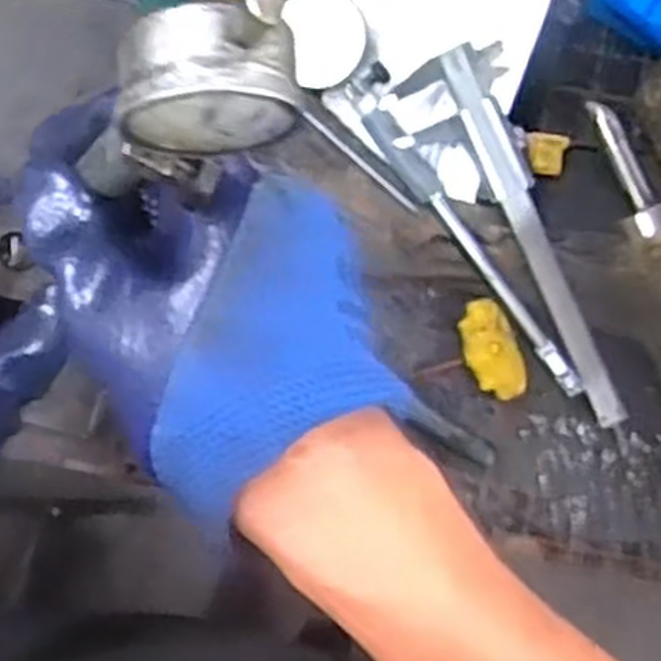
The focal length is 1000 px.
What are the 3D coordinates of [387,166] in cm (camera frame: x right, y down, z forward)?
(3.0, -9.3, 58.2)

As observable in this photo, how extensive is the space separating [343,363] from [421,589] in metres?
0.065

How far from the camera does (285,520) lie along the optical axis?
0.892ft

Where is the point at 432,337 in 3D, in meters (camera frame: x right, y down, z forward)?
(0.056, 0.004, 0.590)

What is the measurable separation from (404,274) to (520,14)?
152 millimetres

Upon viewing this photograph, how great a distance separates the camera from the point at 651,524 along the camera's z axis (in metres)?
0.596

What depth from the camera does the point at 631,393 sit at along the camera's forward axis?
1.968ft

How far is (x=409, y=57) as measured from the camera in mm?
575

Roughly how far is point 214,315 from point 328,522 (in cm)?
6.4

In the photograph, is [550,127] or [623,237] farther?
[550,127]

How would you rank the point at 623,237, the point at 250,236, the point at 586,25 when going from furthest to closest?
1. the point at 586,25
2. the point at 623,237
3. the point at 250,236

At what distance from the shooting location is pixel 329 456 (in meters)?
0.274

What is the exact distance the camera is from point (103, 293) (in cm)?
26.6

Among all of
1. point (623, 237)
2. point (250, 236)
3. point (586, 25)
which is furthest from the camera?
point (586, 25)

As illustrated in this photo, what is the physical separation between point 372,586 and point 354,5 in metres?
0.389

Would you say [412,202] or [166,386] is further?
[412,202]

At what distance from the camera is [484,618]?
0.938ft

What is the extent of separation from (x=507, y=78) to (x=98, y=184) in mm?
344

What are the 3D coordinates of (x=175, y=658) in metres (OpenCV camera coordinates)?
(-0.065, 0.137, 0.411)

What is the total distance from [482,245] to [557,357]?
0.245 feet

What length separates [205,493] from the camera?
266 millimetres

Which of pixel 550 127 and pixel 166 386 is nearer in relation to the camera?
pixel 166 386

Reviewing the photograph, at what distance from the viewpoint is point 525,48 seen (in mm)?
568
